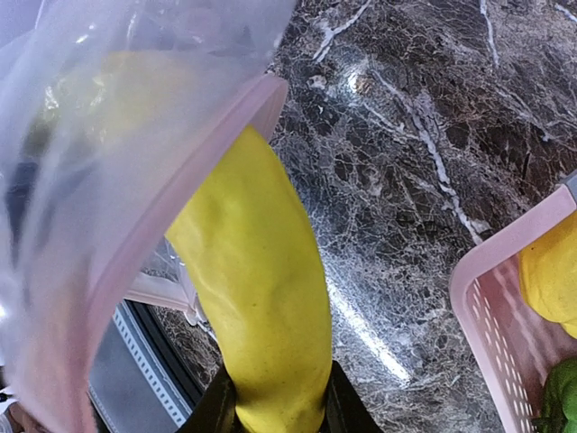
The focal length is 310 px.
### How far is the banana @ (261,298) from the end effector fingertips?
Distance is 4.7 cm.

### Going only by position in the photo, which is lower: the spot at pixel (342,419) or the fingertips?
In the photo, the spot at pixel (342,419) appears lower than the fingertips.

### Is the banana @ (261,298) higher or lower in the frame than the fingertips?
The banana @ (261,298) is higher in the frame.

